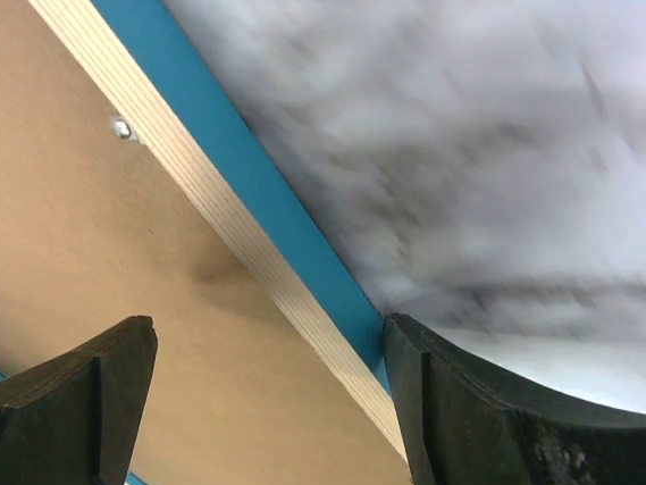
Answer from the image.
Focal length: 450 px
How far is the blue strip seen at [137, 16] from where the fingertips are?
around 95 mm
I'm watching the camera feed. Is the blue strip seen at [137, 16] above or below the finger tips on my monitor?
above
